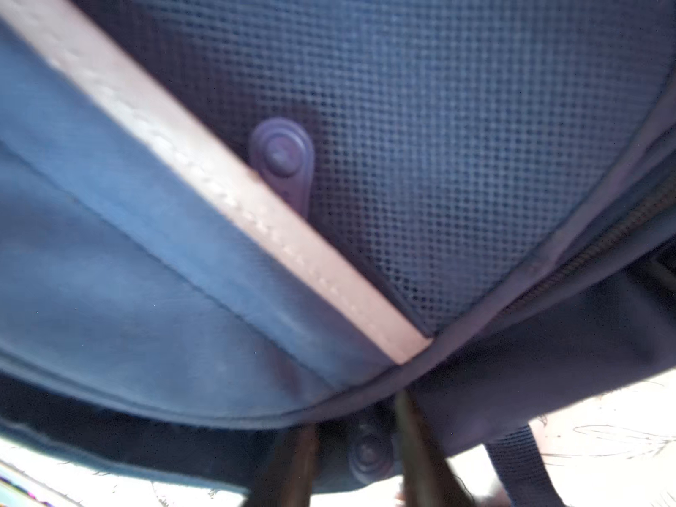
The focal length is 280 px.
depth reading for the point at (276, 445): 0.07 m
depth reading for the point at (395, 474): 0.09 m
depth reading for the point at (443, 155): 0.07 m
depth reading for the point at (379, 81): 0.06 m
depth reading for the point at (402, 202): 0.07 m
